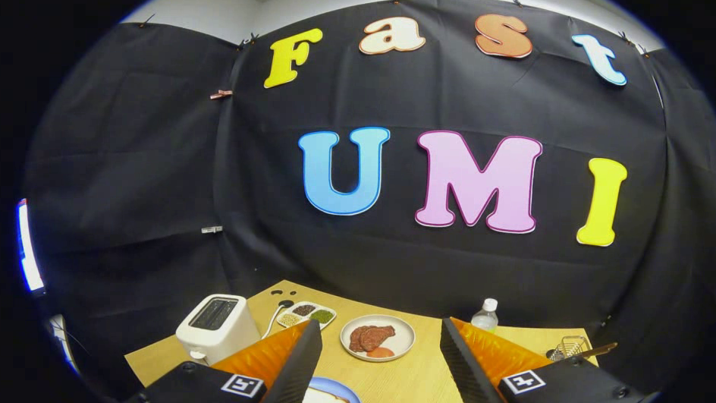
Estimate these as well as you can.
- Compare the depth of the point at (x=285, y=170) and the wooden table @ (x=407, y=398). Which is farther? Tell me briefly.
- The point at (x=285, y=170), I'd say.
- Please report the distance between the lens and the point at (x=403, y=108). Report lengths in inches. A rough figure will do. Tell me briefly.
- The camera is 29 inches from the point at (x=403, y=108).
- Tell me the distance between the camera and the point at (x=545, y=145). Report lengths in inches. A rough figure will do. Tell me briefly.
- 22 inches, roughly.
